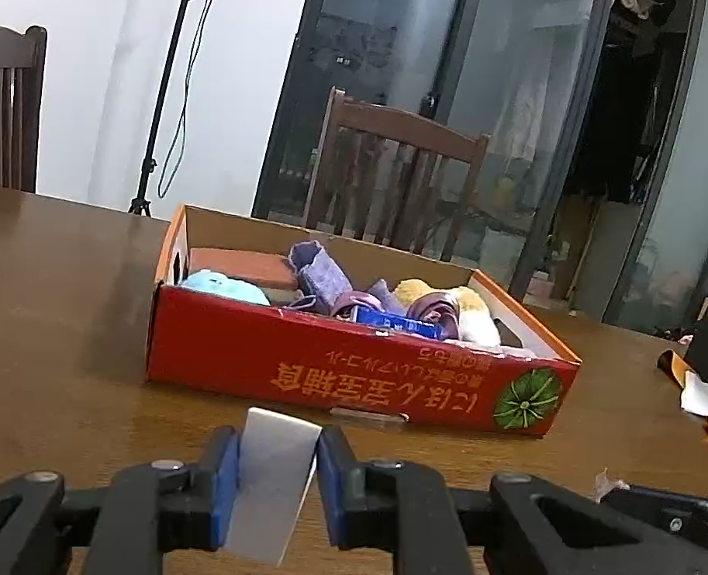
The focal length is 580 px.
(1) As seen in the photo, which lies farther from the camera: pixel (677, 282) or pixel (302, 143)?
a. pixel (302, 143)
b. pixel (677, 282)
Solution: b
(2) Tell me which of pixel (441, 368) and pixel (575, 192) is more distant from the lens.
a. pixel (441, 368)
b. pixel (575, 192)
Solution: b
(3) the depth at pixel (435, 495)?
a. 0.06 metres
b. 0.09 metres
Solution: b
